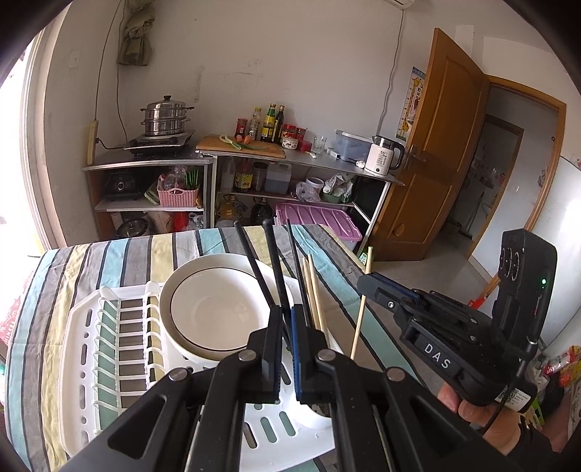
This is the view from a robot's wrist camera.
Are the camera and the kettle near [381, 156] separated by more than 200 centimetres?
No

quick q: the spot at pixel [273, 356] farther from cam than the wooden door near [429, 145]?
No

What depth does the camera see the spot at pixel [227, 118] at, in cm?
Maybe 114.0 centimetres.

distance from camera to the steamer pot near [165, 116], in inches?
Approximately 31.7 inches.

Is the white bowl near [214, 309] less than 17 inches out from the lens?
Yes

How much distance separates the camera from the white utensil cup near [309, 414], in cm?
Close to 16.5 centimetres.

